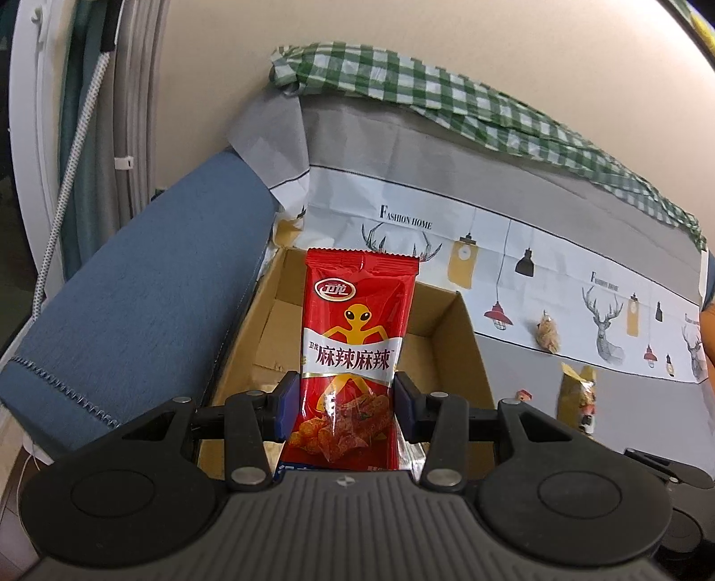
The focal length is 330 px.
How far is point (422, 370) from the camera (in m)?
0.47
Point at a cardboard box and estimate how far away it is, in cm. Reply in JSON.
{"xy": [440, 358], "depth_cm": 47.7}
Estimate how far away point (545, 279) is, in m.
0.70
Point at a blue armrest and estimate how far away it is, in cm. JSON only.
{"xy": [132, 335], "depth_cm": 24.2}
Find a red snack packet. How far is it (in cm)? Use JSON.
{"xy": [358, 295], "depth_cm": 15.0}
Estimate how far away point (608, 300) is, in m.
0.70
